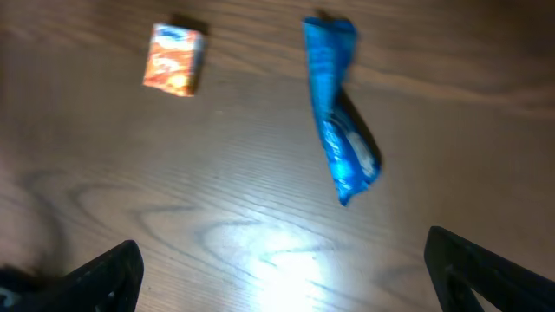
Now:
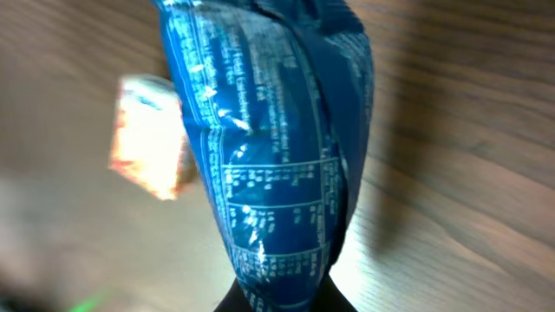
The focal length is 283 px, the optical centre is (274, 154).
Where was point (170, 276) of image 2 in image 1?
[181, 174]
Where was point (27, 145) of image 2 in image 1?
[47, 110]
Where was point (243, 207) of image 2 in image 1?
moved
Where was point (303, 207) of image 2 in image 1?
moved
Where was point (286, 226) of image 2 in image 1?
moved
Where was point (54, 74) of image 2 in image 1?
[82, 47]
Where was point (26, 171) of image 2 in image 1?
[42, 134]
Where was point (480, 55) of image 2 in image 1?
out of view
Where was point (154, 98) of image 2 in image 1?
[177, 31]
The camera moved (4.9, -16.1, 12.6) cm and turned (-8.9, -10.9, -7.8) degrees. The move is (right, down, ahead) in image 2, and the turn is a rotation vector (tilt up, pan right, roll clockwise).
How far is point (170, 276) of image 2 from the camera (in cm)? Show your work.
Same point in image 1: (181, 174)
Lens distortion: small
With the camera's turn undone = (181, 174) rotated by (8.9, 10.9, 7.8) degrees = (239, 121)
Shift in y = 121 - 276 = -155 px
Pixels from centre = 121 - 154 = -33 px
Depth = (focal length * move down - pixels from centre * move ahead) / shift = (283 * (-16.1) - (-33) * 12.6) / (-155) = (-4556.3 - (-415.8)) / (-155) = -4140.5 / (-155) = 26.7 cm
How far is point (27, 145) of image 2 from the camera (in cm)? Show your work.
Same point in image 1: (47, 110)
Lens distortion: small
With the camera's turn undone = (47, 110) rotated by (8.9, 10.9, 7.8) degrees = (127, 47)
Shift in x = 127 - 27 = 100 px
Pixels from centre = 127 - 274 = -147 px
Depth = (focal length * move right - pixels from centre * move ahead) / shift = (283 * 4.9 - (-147) * 12.6) / 100 = (1386.7 - (-1852.2)) / 100 = 3238.9 / 100 = 32.4 cm
